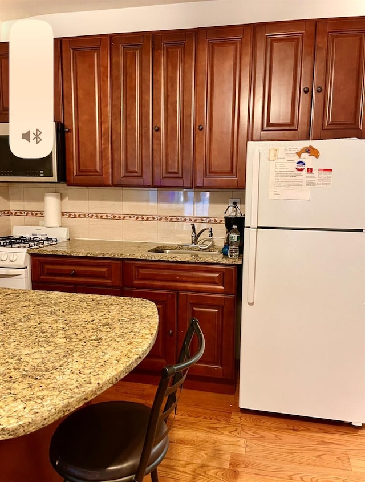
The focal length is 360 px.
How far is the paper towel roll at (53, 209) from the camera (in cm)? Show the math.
Edge pixels: (52, 192), (52, 227)
Physical span: about 28.9 cm
Span in pixels = 227 - 192 = 35 px
Distance from the camera = focal length * physical span / span in pixels = 360 * 28.9 / 35 = 297.3 cm
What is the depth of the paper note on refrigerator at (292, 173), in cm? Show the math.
Edge pixels: (289, 147), (289, 200)
Physical span: about 29.1 cm
Span in pixels = 200 - 147 = 53 px
Distance from the camera = focal length * physical span / span in pixels = 360 * 29.1 / 53 = 197.7 cm
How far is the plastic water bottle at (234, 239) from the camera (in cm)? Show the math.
Edge pixels: (234, 225), (233, 257)
Physical span: about 21.5 cm
Span in pixels = sqrt((234 - 233)^2 + (257 - 225)^2) = 32 px
Distance from the camera = focal length * physical span / span in pixels = 360 * 21.5 / 32 = 241.9 cm
